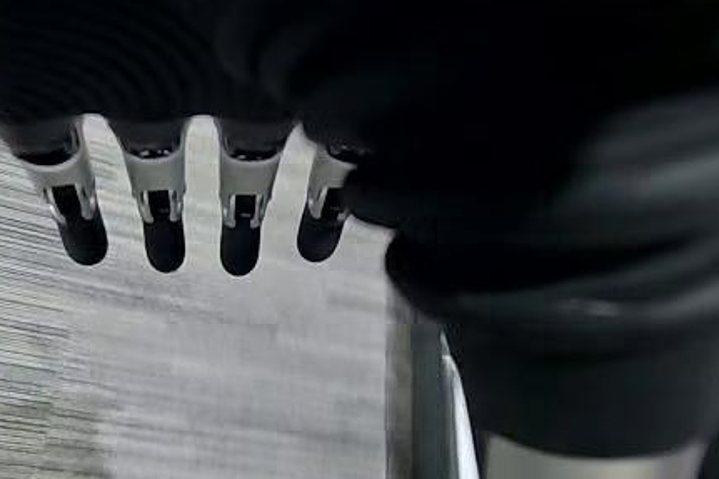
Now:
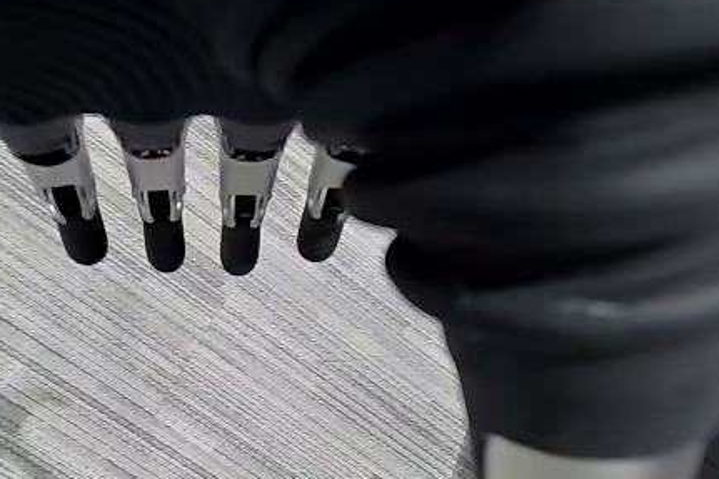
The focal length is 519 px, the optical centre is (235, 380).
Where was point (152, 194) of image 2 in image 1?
on the gripper
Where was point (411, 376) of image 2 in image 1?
[306, 385]
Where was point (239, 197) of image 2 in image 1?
on the gripper
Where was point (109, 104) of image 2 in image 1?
on the gripper
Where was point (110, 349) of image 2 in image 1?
out of view
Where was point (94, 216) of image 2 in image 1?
on the gripper
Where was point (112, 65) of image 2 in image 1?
on the gripper
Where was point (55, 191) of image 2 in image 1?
on the gripper
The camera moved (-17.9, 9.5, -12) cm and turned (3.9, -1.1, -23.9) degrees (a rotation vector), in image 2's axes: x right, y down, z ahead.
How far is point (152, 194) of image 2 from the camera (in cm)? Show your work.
Same point in image 1: it moves with the camera, so can't triangulate
Depth by eye: about 16.2 cm
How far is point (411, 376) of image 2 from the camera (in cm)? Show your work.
Same point in image 1: (306, 385)
Lens distortion: small
Without the rotation = (306, 385) rotated by (-3.9, 1.1, 23.9) degrees = (301, 450)
Disparity in x = 301 - 411 = -110 px
Pixels from centre = 301 - 235 = 66 px
Depth = (focal length * move right - pixels from centre * move ahead) / disparity = (519 * (-17.9) - 66 * (-12)) / (-110) = (-9290.1 - (-792)) / (-110) = -8498.1 / (-110) = 77.3 cm
